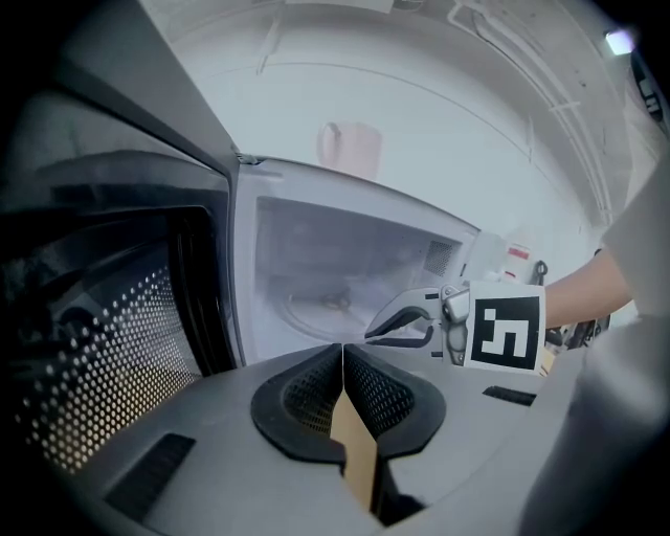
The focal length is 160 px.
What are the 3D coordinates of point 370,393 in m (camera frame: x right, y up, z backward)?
(0.017, -0.071, -0.073)

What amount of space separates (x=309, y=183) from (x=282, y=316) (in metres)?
0.221

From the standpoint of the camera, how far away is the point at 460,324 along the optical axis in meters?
0.119

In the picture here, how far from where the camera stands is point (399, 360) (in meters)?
0.078

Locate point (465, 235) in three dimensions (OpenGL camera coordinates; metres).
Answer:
(0.192, 0.047, -0.202)

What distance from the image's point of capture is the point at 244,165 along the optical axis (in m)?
0.095

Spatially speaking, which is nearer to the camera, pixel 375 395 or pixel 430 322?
pixel 375 395

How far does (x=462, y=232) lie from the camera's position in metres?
0.197

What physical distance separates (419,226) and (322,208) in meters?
0.110

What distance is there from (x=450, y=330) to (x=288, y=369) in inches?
5.79

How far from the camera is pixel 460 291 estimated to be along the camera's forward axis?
0.126m

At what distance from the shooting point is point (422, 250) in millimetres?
288

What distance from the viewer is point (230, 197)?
87 mm

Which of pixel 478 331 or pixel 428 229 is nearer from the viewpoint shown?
pixel 478 331

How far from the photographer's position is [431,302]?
0.161m

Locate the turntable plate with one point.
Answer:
(315,313)

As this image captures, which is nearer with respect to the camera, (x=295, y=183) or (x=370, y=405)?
(x=370, y=405)

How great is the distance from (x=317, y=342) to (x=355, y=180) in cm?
21.9
